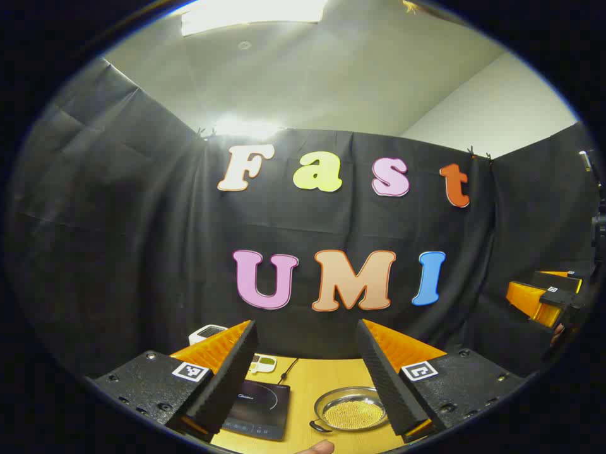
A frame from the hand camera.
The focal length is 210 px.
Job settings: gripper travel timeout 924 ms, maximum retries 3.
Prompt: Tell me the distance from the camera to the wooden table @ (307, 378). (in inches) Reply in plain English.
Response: The distance from the camera to the wooden table @ (307, 378) comes out to 23.4in.

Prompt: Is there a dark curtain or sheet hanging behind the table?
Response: Yes, a dark sheet hangs behind the table.

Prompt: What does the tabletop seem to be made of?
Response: Light-coloured wood

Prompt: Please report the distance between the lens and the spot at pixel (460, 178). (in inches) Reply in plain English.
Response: From the lens, the spot at pixel (460, 178) is about 29.9in away.

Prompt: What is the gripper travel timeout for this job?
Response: 924 ms

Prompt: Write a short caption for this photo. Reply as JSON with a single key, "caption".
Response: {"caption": "A gripper's view of a tabletop with a pan and a black cooktop, below colourful letters on a dark backdrop"}

